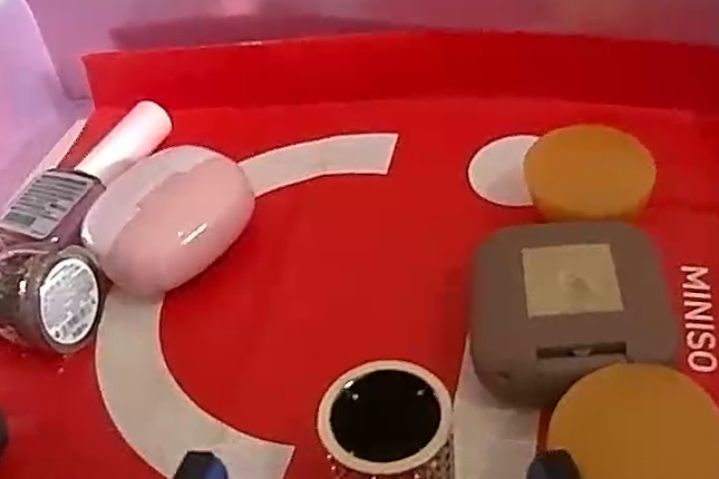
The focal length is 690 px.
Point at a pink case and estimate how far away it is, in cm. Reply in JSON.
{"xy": [177, 206], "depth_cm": 18.8}
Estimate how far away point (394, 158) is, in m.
0.224
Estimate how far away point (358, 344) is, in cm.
17.6
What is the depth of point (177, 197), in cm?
18.9
